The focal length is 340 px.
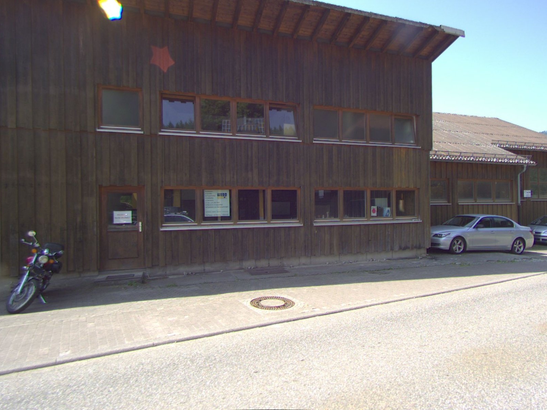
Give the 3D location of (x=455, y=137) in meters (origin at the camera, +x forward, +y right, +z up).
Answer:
(17.78, 9.60, 3.40)

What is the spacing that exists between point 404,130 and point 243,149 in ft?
20.1

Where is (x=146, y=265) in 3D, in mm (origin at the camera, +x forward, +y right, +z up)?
(8727, -3288, -1510)

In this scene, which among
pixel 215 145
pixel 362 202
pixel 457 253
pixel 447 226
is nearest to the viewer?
pixel 215 145

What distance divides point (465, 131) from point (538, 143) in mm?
4299

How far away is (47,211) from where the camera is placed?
7947 millimetres

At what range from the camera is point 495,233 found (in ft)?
41.8

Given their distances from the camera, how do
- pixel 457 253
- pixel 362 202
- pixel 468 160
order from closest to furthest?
pixel 362 202 < pixel 457 253 < pixel 468 160

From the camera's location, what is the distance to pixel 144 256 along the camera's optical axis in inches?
339

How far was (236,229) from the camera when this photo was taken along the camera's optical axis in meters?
9.42

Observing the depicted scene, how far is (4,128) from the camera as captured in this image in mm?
7642

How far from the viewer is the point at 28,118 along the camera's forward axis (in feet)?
25.5

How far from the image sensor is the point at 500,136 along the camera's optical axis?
786 inches

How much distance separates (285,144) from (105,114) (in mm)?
4799

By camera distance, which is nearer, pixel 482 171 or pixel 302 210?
pixel 302 210

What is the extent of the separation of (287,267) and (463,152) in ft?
35.8

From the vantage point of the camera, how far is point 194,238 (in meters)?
8.99

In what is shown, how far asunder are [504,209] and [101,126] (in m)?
17.5

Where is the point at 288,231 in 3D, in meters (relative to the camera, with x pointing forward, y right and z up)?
(9.93, 0.45, -0.76)

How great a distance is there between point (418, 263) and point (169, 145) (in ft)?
25.1

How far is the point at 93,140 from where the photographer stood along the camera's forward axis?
8271 mm

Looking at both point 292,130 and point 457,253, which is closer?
point 292,130

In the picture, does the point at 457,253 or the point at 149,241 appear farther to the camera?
the point at 457,253
